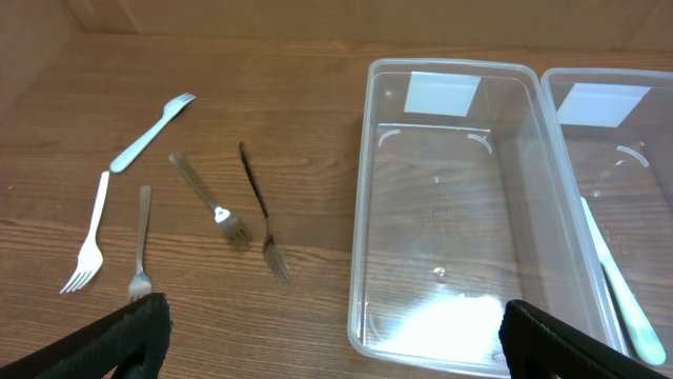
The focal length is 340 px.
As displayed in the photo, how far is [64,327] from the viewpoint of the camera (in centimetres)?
34.1

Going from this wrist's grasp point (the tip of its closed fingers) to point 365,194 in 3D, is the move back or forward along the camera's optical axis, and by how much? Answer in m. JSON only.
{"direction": "forward", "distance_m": 0.212}

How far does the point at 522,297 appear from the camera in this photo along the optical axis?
34.4 centimetres

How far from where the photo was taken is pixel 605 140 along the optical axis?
1.446 ft

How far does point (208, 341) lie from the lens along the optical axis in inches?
13.01

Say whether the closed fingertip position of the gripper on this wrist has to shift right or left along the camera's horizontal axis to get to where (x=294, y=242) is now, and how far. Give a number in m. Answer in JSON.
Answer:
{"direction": "left", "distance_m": 0.047}

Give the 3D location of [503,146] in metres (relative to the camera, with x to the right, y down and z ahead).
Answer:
(0.213, -0.056, 0.438)

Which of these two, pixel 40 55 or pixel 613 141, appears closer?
pixel 613 141

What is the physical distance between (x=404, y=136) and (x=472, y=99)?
9.5 cm

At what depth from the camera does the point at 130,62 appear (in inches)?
22.18

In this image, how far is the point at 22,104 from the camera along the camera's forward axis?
0.518 meters

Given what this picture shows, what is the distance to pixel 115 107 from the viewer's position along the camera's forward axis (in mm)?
508

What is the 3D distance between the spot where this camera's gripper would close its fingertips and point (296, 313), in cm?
26.6

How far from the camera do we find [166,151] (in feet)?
1.508

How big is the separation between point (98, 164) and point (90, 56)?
0.254m

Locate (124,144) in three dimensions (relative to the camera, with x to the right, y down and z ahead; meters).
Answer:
(-0.294, -0.063, 0.468)

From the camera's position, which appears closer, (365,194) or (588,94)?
(365,194)

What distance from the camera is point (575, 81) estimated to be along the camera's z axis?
37.8 cm

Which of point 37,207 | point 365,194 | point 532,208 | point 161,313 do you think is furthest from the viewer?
point 37,207

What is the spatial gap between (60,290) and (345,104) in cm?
40.7

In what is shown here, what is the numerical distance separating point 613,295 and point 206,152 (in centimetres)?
49.2

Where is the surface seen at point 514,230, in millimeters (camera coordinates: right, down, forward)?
(199, 44, 382)

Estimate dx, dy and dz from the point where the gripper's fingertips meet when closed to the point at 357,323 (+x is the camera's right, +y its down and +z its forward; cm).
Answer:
(1.5, 6.2, 15.1)

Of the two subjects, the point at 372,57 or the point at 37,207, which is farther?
the point at 372,57

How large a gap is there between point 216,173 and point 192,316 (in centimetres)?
17.7

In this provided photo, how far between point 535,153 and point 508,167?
0.070 m

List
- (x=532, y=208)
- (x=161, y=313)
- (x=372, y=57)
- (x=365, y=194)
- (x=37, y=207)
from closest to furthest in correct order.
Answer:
(x=161, y=313) < (x=365, y=194) < (x=532, y=208) < (x=37, y=207) < (x=372, y=57)
